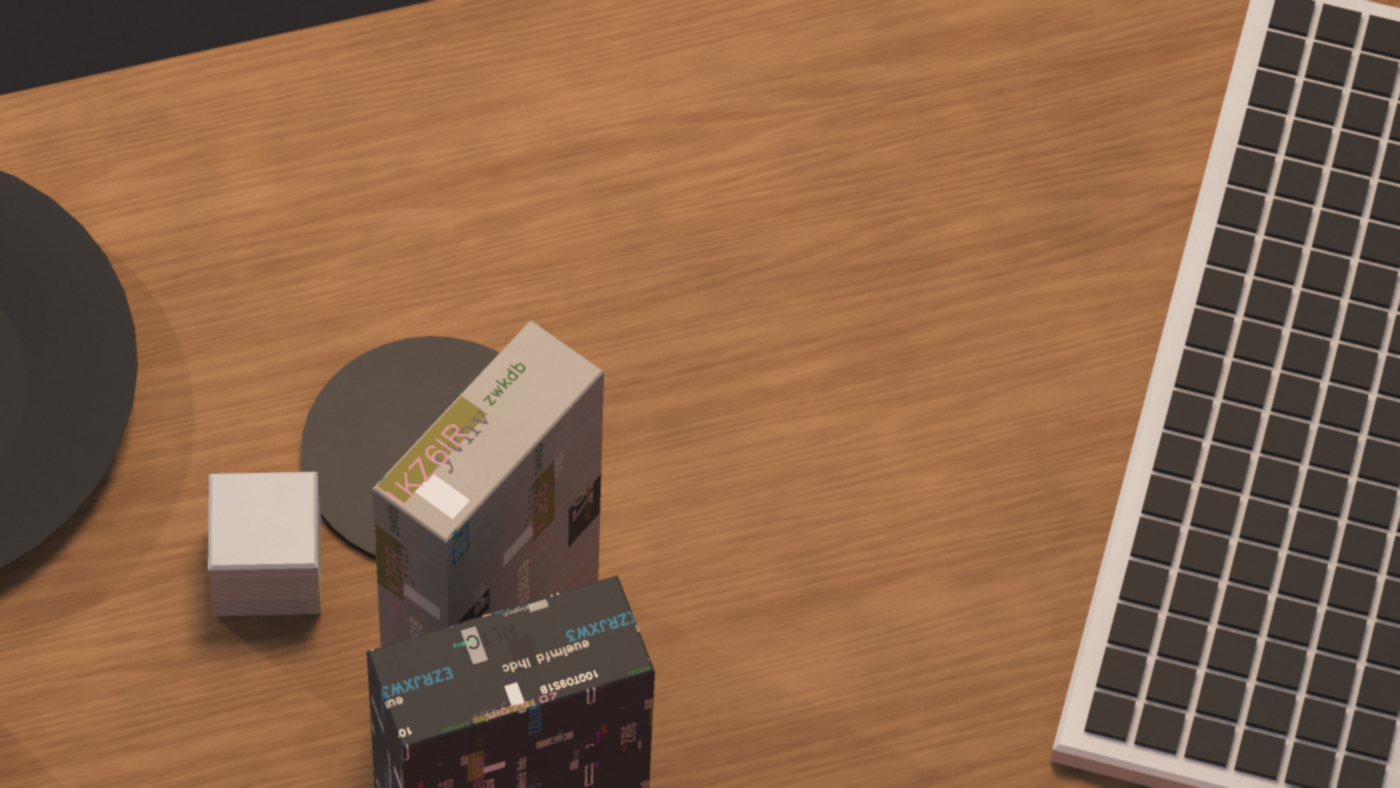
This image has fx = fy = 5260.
the spot at <290, 441> z-depth: 2.0 m.
estimated depth of the box located at <495, 494>: 1.8 m.
distance from camera to the spot at <666, 752>: 2.0 m.
